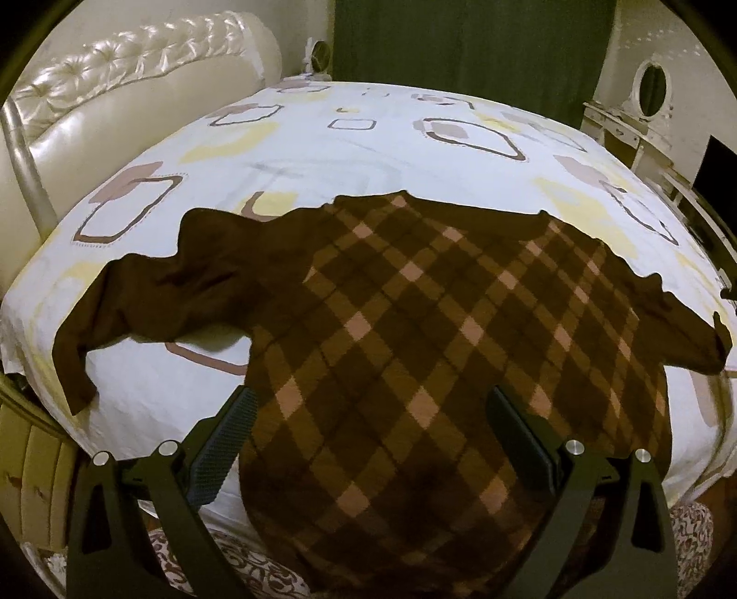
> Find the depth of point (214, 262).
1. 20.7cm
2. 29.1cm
1.
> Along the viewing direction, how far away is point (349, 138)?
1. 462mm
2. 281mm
1.
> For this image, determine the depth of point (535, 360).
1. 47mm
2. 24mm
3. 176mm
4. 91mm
3.
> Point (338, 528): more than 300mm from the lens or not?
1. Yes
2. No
2.
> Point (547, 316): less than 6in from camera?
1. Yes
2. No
2.
